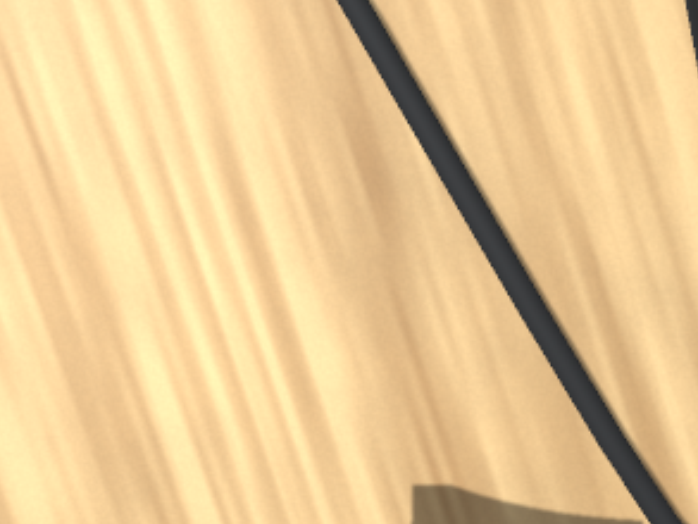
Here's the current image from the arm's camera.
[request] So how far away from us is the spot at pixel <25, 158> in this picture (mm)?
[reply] 231 millimetres
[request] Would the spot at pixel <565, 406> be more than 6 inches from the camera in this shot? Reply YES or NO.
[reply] YES
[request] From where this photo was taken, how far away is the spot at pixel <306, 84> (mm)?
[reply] 227 millimetres
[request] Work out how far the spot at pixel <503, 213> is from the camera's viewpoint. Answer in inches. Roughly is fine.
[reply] 9 inches
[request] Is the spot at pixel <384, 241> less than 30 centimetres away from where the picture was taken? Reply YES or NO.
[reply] YES
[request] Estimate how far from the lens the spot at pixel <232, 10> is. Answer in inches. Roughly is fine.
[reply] 9 inches
